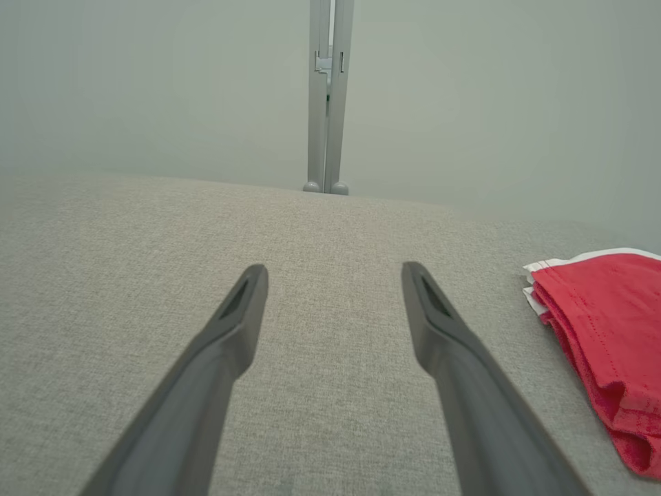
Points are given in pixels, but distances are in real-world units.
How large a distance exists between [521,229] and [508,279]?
10.8 cm

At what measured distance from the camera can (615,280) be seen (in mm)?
247

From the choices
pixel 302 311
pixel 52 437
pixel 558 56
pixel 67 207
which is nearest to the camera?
pixel 52 437

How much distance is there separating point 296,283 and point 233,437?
0.406ft

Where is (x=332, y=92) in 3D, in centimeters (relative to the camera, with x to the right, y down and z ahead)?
(0.3, -29.0, 63.0)

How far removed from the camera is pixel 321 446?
0.174m

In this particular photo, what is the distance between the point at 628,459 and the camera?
0.180m

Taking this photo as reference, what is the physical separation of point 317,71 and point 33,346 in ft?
1.910

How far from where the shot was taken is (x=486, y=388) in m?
0.069

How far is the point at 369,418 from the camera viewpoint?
18.8 centimetres

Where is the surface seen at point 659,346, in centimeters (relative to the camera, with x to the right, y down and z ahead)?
(20.3, 6.1, 20.6)

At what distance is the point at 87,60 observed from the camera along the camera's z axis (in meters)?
0.609

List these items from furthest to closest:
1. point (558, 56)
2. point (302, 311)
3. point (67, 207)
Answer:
1. point (558, 56)
2. point (67, 207)
3. point (302, 311)

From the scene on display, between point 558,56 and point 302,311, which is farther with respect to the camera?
point 558,56

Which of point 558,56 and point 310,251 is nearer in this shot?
point 310,251

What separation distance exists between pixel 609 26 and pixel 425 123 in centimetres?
31.0

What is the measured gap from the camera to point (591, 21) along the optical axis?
0.518 meters

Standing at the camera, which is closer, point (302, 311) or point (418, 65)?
point (302, 311)

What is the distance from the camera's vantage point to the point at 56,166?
0.710 meters

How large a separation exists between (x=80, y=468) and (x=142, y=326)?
0.091 m

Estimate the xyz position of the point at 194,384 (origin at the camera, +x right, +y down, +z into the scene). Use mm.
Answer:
(-28, 28, 68)

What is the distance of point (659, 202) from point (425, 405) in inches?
31.09

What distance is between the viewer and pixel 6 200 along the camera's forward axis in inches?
14.12
